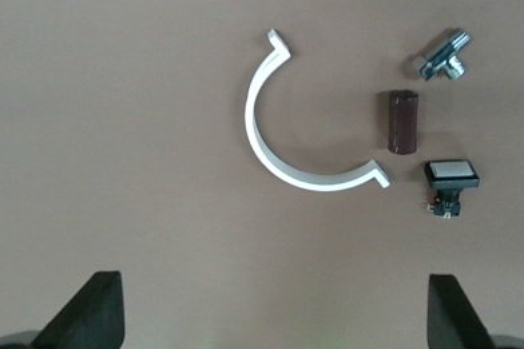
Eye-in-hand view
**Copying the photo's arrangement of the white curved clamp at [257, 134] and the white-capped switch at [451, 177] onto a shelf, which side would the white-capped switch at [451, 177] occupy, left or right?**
right

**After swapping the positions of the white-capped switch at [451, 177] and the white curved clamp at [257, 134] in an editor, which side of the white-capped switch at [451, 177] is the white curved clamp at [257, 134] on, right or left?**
right

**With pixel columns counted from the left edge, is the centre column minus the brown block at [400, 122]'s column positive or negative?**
negative

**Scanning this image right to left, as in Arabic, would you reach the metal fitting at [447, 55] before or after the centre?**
before

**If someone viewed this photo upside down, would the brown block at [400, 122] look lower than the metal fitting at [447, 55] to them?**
no

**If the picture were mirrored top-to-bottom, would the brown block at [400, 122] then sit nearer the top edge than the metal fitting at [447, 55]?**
yes

